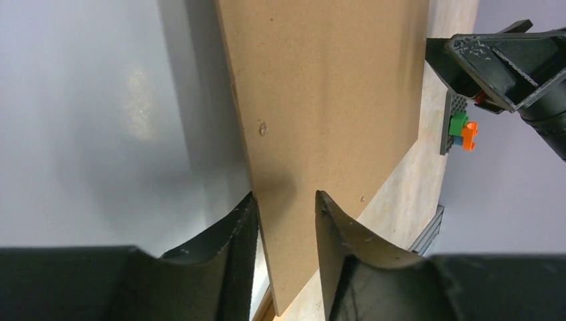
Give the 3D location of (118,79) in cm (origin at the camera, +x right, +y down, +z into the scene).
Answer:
(-6.4, -3.0, 10.8)

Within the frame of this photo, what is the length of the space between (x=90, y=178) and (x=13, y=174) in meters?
0.022

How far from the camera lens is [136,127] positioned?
0.117 metres

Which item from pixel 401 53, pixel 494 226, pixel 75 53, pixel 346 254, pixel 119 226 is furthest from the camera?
pixel 494 226

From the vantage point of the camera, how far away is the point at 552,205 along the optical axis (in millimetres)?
582

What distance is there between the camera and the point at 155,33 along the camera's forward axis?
0.374 ft

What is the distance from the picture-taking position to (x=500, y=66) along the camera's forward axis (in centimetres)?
24.5

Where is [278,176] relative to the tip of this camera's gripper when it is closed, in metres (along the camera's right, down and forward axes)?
(-0.005, -0.011, 0.005)

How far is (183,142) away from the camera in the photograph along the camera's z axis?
135 mm

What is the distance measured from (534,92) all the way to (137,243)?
12.21 inches

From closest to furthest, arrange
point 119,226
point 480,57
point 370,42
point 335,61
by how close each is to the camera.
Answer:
point 119,226
point 335,61
point 370,42
point 480,57

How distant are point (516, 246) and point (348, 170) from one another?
2.122 feet

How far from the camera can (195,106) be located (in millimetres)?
135

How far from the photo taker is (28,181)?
0.311ft

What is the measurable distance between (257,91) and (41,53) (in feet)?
0.249

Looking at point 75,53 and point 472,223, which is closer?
point 75,53

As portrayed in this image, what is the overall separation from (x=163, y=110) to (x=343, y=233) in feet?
0.296

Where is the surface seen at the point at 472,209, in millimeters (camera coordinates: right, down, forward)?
(440, 117, 680)

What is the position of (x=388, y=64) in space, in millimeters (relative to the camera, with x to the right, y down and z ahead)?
(89, -85, 254)

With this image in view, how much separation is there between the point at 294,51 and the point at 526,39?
217 millimetres

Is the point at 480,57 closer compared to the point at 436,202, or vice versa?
the point at 480,57

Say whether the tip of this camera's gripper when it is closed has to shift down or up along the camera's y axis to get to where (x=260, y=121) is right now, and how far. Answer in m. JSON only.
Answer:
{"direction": "up", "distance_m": 0.038}

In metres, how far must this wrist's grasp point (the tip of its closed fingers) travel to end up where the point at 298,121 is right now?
0.043

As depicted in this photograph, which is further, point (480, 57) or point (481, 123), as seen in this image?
point (481, 123)

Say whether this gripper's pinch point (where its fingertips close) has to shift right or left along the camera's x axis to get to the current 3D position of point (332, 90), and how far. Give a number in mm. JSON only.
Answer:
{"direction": "right", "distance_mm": 29}

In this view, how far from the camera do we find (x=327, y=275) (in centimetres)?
10.9

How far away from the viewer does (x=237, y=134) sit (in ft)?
0.515
